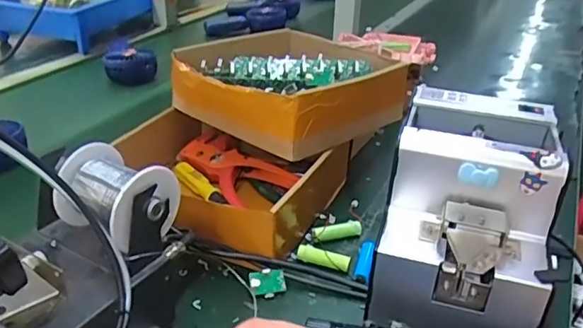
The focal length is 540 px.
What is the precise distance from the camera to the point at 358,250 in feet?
1.696

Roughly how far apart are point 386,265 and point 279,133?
0.174 metres

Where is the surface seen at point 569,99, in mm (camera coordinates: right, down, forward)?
(488, -114, 948)

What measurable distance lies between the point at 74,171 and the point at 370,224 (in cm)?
30.1

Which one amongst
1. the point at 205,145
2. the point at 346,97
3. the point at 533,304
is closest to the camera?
the point at 533,304

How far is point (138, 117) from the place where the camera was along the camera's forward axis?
2.910 ft

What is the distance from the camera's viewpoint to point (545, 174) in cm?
38.9

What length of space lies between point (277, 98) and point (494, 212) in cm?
21.3

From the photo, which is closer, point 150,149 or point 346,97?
point 346,97

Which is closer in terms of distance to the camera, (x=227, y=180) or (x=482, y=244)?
(x=482, y=244)

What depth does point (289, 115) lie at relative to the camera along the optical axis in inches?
19.70

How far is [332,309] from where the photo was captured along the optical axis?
463 millimetres

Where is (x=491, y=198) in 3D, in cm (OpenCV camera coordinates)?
(15.3, 2.7, 41.4)

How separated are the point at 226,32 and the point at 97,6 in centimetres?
30.6

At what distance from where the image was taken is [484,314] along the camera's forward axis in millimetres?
394

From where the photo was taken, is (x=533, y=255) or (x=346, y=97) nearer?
(x=533, y=255)

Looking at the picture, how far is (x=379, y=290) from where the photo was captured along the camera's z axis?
41.5 centimetres

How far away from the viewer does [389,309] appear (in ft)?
1.379

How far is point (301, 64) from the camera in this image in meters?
0.593

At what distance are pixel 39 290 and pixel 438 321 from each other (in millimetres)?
282

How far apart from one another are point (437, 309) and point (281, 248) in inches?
6.44

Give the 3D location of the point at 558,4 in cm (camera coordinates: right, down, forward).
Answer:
(69.4, -41.4, 140.1)

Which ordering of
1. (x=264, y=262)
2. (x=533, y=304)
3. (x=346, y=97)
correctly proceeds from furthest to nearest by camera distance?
(x=346, y=97) → (x=264, y=262) → (x=533, y=304)
